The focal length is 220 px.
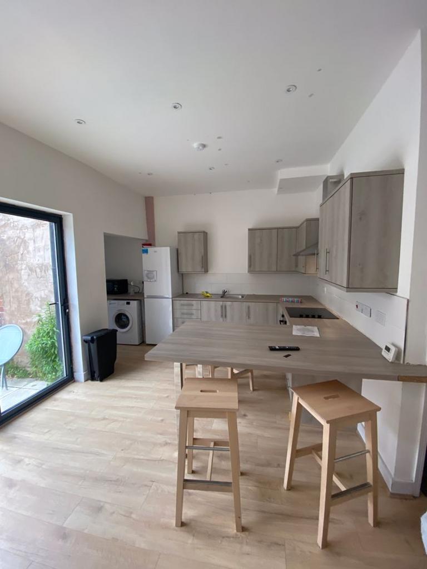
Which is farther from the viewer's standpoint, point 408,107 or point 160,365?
point 160,365

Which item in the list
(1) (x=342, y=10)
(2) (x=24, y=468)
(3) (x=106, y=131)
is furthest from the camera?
(3) (x=106, y=131)

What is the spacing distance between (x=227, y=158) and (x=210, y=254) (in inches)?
77.2

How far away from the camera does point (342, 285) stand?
5.48 feet

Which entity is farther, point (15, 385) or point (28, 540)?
point (15, 385)

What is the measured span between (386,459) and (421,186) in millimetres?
1863

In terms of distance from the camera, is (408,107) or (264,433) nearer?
(408,107)

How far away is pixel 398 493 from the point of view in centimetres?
150

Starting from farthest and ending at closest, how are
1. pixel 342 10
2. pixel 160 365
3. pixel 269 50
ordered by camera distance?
pixel 160 365, pixel 269 50, pixel 342 10

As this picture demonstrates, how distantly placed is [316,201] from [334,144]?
149cm

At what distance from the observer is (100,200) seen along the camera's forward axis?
10.8 ft

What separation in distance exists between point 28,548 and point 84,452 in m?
0.64

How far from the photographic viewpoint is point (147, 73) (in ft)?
5.04

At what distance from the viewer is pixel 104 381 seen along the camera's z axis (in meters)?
3.04

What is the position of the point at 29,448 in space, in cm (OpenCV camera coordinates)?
(-160, 143, 194)

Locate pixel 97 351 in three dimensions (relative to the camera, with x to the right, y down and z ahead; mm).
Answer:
(-1547, 894, 2973)

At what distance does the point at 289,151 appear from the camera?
107 inches

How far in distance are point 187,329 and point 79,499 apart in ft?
4.45

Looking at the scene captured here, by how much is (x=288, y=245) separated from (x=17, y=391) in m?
4.23

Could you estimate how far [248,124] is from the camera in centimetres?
214

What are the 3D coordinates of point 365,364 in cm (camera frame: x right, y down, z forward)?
(96, 51, 141)

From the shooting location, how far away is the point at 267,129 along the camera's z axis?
7.30 ft

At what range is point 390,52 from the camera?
141 centimetres
